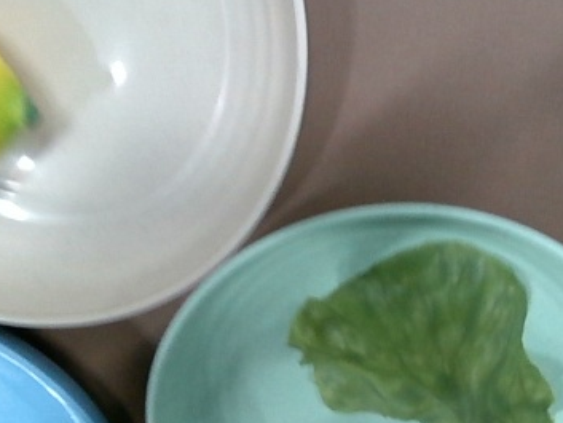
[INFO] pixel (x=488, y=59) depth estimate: 7.4 in
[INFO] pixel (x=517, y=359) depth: 8.3 in
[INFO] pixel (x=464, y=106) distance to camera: 7.7 in
